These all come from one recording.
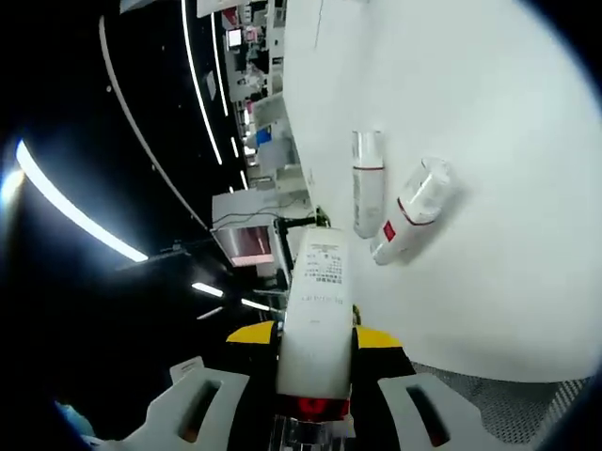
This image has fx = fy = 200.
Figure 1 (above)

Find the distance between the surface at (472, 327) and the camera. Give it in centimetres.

~10.0 cm

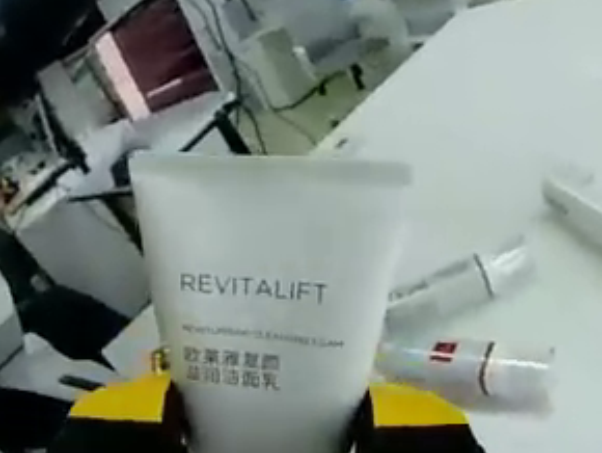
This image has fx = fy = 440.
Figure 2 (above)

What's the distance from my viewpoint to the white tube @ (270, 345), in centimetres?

~8.5 cm

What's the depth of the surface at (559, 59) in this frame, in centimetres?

~55.2 cm

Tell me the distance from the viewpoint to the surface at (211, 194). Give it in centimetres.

~8.2 cm

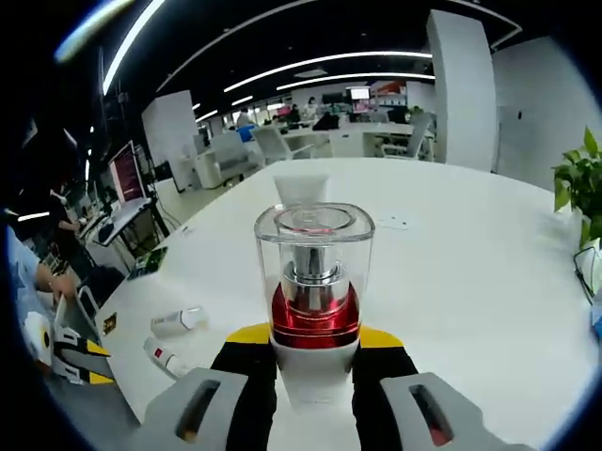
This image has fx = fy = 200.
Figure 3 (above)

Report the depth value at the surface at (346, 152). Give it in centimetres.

~206.5 cm

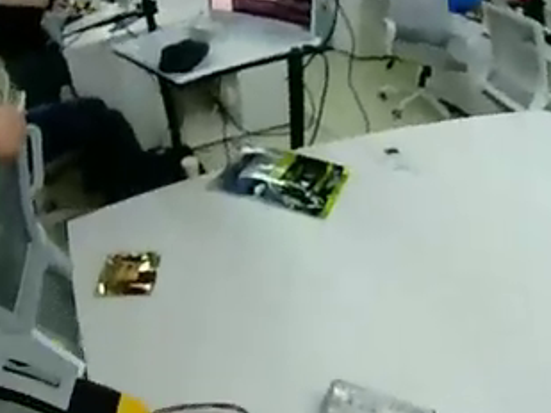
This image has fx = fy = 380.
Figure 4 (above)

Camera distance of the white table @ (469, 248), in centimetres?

~39.4 cm

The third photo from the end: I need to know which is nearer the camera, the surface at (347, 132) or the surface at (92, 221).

The surface at (347, 132)

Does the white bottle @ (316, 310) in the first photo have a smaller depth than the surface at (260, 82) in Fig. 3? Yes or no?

Yes

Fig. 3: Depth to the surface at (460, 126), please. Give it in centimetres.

~165.2 cm

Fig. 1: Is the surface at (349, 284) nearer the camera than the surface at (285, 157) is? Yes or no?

Yes

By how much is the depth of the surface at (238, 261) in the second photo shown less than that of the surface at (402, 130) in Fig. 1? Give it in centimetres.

6.6 cm

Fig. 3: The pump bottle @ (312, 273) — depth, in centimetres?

~6.7 cm

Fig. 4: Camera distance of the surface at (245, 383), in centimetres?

~26.6 cm

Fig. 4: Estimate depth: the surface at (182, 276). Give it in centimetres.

~35.2 cm

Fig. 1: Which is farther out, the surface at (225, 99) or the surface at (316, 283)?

The surface at (225, 99)

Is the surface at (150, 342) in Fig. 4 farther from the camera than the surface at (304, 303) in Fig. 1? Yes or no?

Yes

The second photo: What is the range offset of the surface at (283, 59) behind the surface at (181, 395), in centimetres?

~325.8 cm

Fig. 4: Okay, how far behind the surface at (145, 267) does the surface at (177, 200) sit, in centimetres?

~9.0 cm

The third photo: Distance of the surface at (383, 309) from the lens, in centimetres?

~26.0 cm

